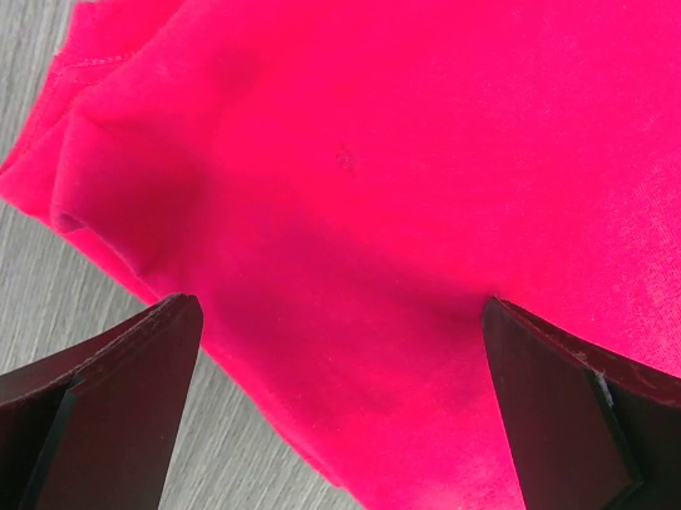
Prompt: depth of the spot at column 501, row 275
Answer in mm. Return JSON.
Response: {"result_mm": 142}

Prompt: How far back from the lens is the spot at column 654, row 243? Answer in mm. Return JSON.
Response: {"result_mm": 133}

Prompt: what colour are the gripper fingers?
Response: The gripper fingers are dark, close to black.

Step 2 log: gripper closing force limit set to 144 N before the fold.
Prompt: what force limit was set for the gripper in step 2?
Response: The gripper closing force limit was set to 144 N.

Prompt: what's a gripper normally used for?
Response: Grasping and holding objects.

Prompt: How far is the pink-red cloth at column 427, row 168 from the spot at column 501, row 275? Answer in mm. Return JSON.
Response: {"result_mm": 38}

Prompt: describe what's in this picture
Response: A bright pink-red piece of fabric lies partly folded on a grey, streaked surface, with two dark gripper fingers reaching in from the bottom corners.

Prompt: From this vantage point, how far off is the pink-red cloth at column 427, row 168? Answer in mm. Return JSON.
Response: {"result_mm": 136}

